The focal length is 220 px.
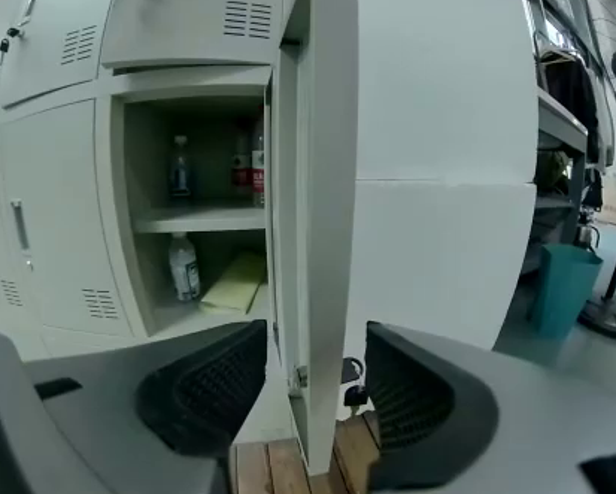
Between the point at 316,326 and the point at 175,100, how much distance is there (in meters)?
0.412

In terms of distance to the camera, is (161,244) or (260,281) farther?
(260,281)

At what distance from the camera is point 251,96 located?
0.982 feet

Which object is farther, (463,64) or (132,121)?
(132,121)

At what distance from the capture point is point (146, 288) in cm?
40.8

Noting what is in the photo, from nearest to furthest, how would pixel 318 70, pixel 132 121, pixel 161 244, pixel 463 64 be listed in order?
pixel 318 70 → pixel 463 64 → pixel 132 121 → pixel 161 244

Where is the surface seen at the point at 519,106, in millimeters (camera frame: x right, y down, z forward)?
(432, -268, 291)

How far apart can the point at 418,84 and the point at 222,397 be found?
38.6 centimetres

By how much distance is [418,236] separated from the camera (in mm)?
307

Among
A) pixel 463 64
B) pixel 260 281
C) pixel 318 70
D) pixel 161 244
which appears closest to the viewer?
pixel 318 70

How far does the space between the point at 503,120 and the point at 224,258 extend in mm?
834

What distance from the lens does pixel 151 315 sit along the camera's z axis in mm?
397

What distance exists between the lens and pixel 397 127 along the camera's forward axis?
0.269 m

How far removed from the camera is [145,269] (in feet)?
1.331

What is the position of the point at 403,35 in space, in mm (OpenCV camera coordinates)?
(136, -299, 220)

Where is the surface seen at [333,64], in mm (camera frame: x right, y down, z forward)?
(9, -65, 64)

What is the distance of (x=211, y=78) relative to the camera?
250mm

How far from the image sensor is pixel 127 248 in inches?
12.90

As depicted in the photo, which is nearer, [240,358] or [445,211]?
[240,358]

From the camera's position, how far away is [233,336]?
8.3 centimetres

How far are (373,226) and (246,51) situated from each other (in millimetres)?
303

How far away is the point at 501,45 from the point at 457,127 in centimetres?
23.9

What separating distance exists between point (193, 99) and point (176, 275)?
363mm
